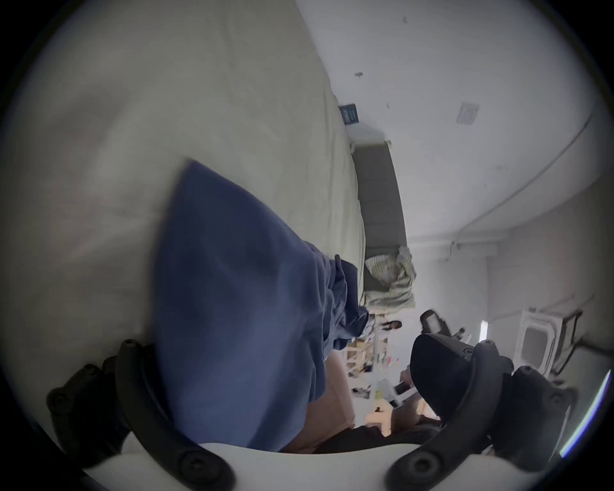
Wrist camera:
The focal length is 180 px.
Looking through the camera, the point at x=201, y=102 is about 7 cm away.
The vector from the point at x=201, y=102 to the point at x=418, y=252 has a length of 520 cm.
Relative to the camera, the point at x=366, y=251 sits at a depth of 103 cm.
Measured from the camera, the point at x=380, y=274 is 95 cm away.
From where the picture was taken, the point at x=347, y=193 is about 67 cm away.
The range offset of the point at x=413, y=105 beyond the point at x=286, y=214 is 63 cm.
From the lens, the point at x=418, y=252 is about 429 cm away.
